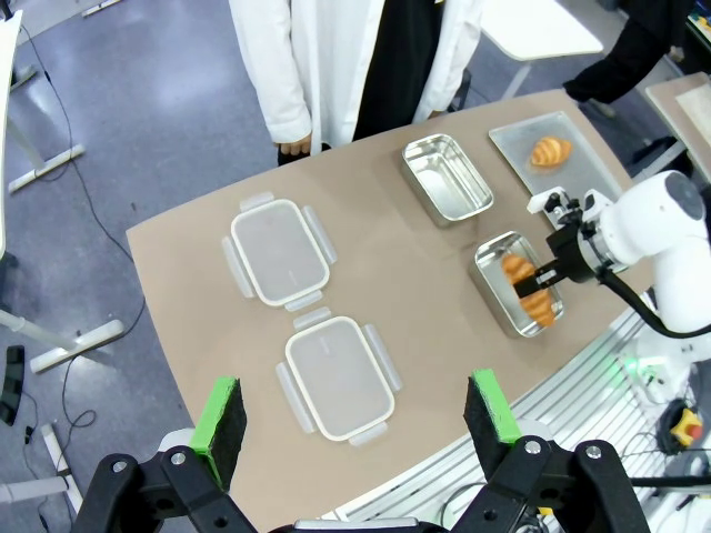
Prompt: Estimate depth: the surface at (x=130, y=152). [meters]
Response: about 1.700 meters

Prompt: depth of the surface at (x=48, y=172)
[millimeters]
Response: about 1596 millimeters

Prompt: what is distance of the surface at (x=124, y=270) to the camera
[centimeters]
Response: about 149.6 centimeters

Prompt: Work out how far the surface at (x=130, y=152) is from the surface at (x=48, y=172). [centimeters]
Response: about 49.3 centimeters

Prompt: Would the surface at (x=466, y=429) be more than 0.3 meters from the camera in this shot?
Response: yes

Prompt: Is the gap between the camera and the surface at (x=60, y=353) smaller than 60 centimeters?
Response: no

